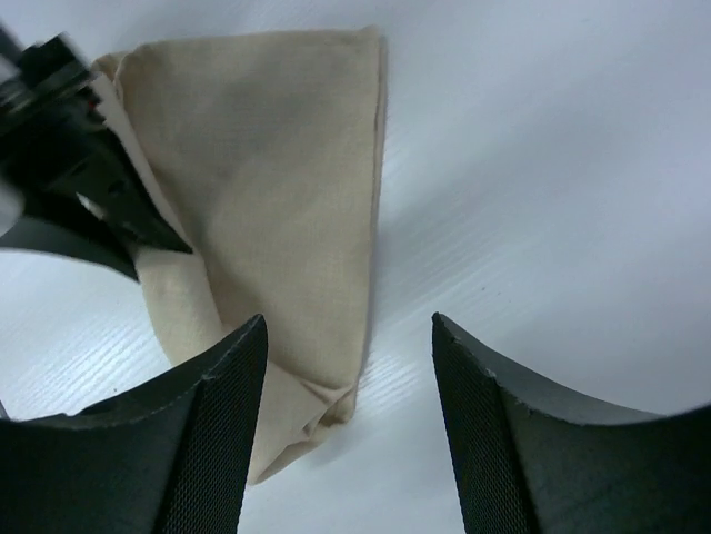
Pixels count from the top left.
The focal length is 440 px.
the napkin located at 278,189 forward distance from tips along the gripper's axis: 11.0 centimeters
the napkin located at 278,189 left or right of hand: Left
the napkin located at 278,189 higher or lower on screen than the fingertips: Higher
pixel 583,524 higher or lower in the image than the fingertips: Lower
